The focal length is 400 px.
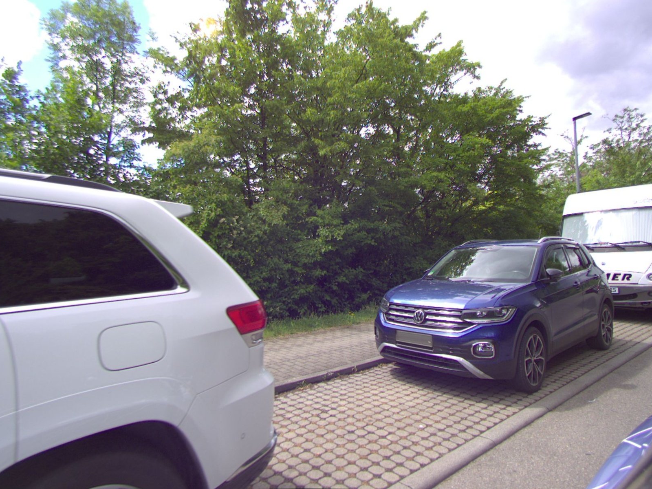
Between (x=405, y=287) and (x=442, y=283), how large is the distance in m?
0.45

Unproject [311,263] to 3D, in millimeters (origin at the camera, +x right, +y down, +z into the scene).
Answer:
(-332, 394, 8864)

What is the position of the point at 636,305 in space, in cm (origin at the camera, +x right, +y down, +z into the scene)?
(595, 112, 801)

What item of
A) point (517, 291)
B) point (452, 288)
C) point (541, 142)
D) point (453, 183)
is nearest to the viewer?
point (517, 291)

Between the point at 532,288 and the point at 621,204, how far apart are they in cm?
583

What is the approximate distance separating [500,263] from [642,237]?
3419mm

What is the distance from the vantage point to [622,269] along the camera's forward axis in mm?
8008

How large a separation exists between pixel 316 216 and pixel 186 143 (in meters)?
3.19

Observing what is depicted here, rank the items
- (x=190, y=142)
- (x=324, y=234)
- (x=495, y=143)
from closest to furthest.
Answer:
(x=190, y=142) → (x=324, y=234) → (x=495, y=143)

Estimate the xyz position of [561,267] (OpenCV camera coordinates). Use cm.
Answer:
(265, 26, 467)

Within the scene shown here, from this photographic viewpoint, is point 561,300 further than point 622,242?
No

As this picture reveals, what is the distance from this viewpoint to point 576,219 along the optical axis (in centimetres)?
919

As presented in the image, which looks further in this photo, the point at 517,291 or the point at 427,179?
the point at 427,179

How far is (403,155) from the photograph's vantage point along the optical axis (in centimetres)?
1381

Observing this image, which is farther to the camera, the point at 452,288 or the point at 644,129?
the point at 644,129

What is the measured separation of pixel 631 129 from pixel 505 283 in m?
42.6

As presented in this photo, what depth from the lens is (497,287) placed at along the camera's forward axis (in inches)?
169

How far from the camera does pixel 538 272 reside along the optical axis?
15.1 feet

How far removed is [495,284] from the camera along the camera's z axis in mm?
4392

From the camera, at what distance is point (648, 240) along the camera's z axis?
800 centimetres

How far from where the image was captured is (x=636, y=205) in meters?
8.33

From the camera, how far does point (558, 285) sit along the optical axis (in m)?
4.73

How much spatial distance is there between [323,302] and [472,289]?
513cm
